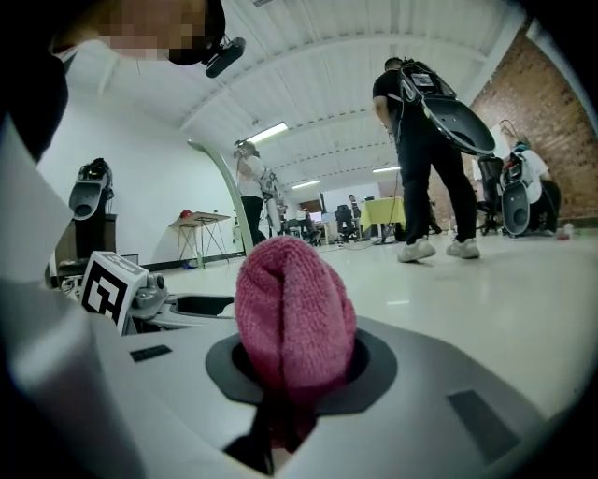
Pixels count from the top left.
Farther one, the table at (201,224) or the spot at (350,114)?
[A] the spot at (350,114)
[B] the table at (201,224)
A
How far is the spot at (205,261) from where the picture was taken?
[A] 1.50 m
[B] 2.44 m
B
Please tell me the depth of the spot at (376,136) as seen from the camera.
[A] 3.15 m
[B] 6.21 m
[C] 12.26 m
A
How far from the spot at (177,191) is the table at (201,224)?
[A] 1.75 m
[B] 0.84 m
B
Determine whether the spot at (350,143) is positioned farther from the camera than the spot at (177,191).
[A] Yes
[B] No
A
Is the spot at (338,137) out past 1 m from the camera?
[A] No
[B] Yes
B
